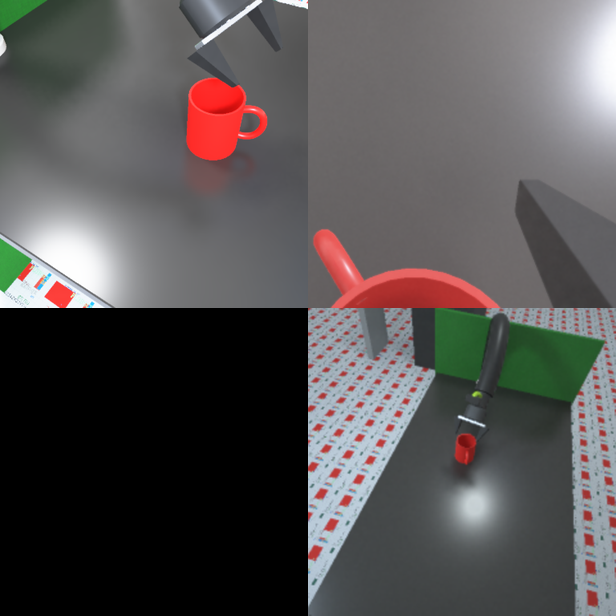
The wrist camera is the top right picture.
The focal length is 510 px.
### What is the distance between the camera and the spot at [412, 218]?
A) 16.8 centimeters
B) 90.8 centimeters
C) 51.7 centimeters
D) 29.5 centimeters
D

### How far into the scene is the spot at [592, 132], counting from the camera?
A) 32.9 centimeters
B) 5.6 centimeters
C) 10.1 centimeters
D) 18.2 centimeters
A

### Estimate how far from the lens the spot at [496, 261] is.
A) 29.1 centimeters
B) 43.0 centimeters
A

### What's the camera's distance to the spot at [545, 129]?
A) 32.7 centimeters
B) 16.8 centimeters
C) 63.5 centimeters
A

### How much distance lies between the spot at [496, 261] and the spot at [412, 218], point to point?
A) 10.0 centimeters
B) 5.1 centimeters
B

